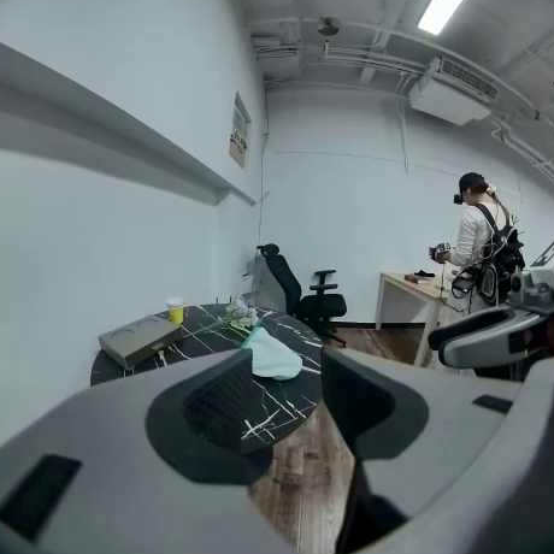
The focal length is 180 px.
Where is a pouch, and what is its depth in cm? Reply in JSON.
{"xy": [275, 360], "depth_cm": 46.0}
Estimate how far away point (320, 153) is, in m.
1.910
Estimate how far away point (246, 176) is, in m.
1.545
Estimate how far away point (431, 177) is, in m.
1.806
